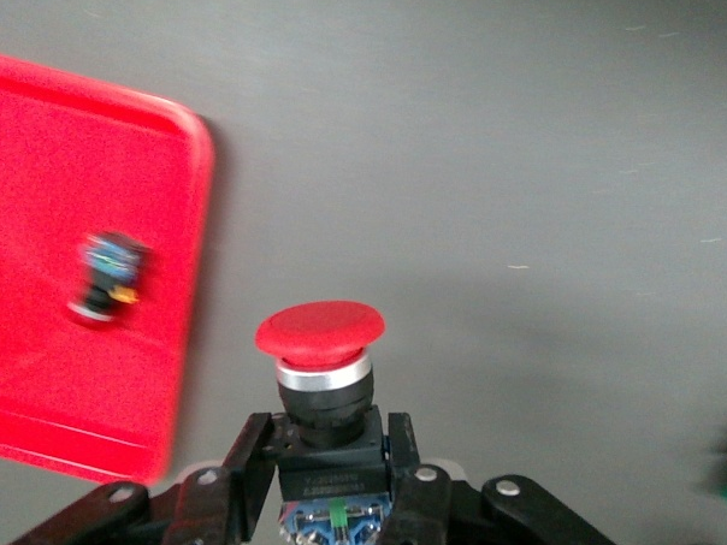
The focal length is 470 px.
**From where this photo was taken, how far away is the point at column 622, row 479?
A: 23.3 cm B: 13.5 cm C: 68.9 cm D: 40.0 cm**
D

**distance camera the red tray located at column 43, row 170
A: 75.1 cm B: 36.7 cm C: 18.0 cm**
B

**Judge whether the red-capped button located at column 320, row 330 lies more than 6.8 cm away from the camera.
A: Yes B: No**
A

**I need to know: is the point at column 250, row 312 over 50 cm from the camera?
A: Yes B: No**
B

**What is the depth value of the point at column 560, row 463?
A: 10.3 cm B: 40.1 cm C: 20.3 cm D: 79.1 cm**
B

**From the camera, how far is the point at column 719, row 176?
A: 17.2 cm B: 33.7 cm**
B

